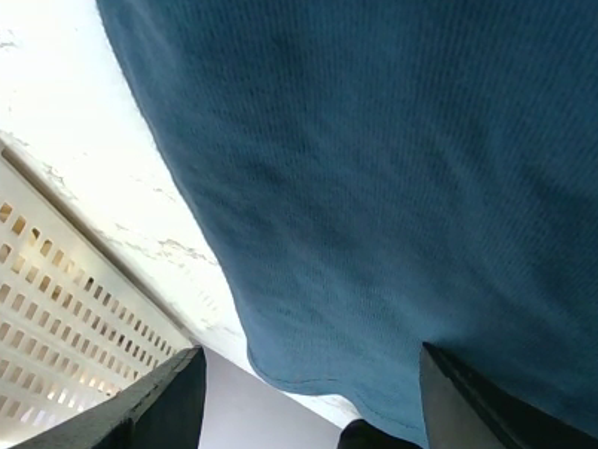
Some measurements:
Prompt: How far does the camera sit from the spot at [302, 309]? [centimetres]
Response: 14.4 cm

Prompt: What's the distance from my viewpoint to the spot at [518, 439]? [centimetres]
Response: 8.0 cm

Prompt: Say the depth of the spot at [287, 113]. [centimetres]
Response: 8.6 cm

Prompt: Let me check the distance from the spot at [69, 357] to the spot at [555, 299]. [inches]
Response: 10.8 in

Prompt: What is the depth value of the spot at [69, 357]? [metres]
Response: 0.301 m

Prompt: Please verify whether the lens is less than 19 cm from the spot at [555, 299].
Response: yes

